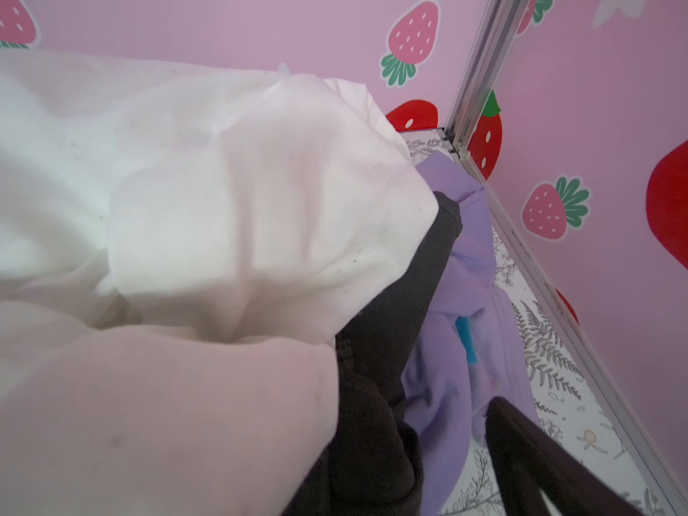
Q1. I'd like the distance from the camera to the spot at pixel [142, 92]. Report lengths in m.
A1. I'd estimate 0.111 metres.

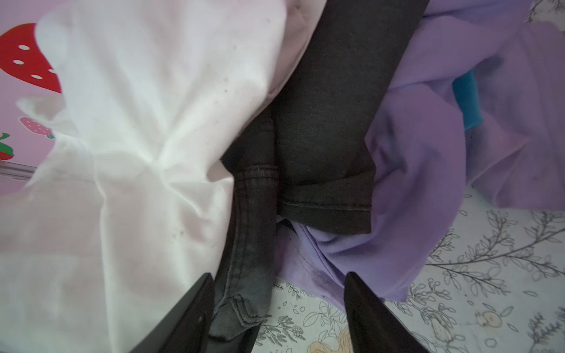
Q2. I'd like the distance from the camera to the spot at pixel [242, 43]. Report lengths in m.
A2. I'd estimate 0.086 metres.

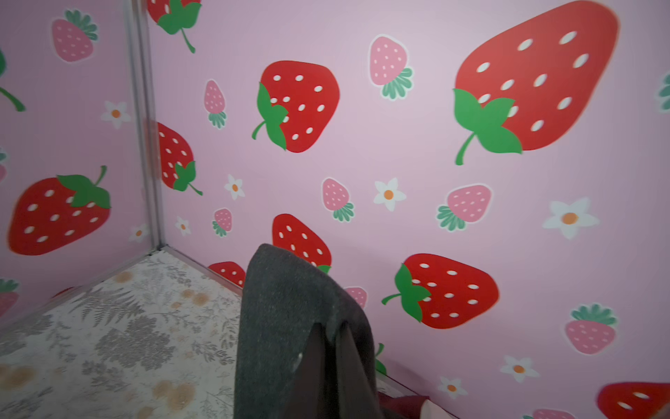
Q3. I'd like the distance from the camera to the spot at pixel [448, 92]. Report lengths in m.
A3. I'd estimate 0.375 metres.

